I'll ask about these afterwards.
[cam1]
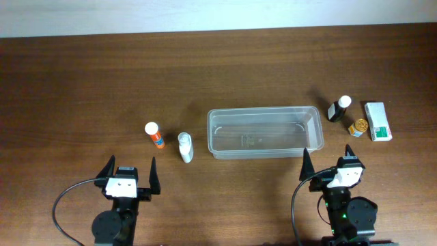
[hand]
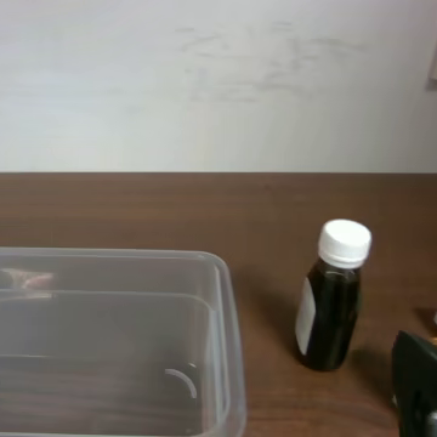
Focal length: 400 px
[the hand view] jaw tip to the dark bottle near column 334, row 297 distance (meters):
0.206
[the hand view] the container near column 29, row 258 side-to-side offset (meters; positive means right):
-0.096
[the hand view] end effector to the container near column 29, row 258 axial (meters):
0.157
